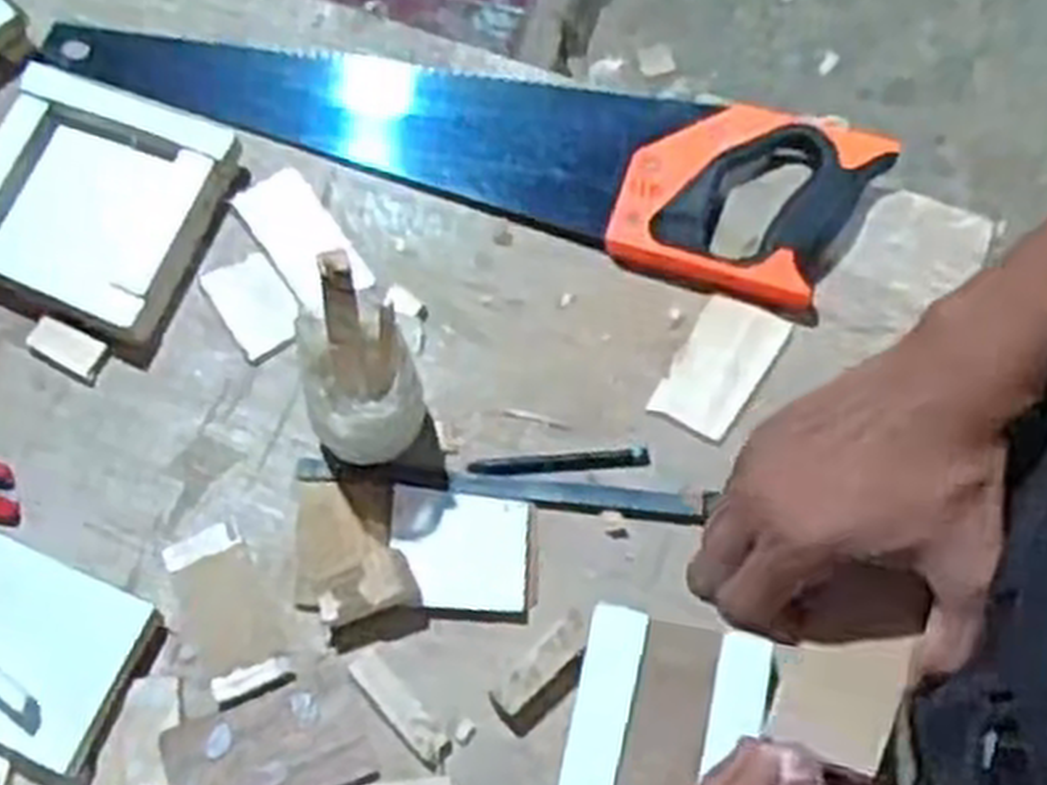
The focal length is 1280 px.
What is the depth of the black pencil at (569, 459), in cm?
72.3
